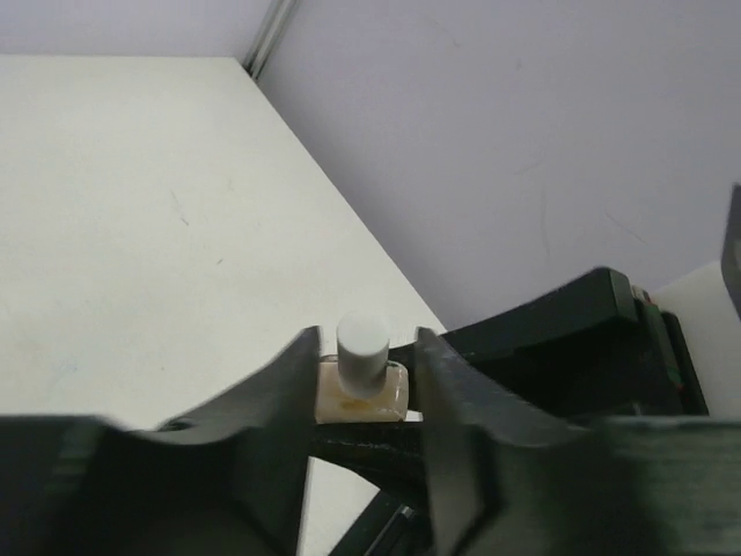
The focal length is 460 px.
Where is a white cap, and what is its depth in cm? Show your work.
Pixel: (361, 330)
Opposite edges: (337, 355), (387, 355)
Span in the image = 387 - 337 = 50 px
Actual span: about 1.5 cm
Distance from the camera = focal length * actual span / span in the image = 460 * 1.5 / 50 = 13.8 cm
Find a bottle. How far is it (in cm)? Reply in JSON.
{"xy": [364, 387], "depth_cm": 14.4}
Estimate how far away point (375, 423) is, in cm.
15.9
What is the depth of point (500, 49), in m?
0.61
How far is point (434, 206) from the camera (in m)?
0.75
